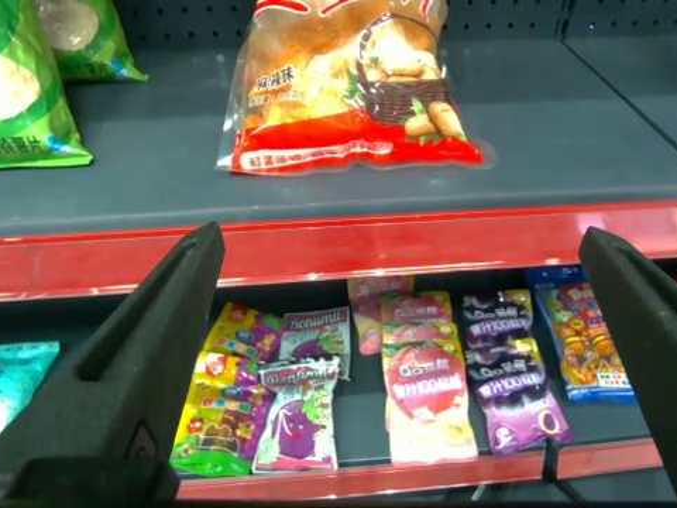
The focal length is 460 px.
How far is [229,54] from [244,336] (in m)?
0.400

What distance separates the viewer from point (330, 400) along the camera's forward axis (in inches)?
24.49

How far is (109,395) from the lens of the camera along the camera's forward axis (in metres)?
0.076

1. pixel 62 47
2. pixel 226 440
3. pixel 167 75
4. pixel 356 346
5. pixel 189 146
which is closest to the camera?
pixel 189 146

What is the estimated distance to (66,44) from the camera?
1.384 ft

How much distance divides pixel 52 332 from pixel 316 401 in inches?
18.50

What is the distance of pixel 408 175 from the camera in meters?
0.321

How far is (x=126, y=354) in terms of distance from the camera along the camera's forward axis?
8.4 cm

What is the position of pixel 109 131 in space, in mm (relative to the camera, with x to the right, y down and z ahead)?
(-183, -97, 388)

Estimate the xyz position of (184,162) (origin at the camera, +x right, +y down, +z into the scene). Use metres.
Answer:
(-0.111, -0.065, 0.346)

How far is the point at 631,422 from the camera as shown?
1.992 feet

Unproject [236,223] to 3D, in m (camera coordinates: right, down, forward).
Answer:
(-0.063, -0.019, 0.296)

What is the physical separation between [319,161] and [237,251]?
0.283 ft

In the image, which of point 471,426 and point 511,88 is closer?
point 511,88

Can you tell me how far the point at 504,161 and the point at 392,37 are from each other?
0.116 m

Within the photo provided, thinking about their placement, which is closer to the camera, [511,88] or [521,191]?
[521,191]

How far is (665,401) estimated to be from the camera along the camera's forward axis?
8.6cm

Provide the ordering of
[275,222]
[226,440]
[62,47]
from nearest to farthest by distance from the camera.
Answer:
[275,222] < [62,47] < [226,440]

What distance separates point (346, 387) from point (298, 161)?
1.411ft

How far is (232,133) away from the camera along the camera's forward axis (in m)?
0.342

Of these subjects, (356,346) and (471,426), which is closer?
(471,426)

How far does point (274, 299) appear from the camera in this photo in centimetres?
77.5

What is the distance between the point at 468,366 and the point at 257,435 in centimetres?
31.0
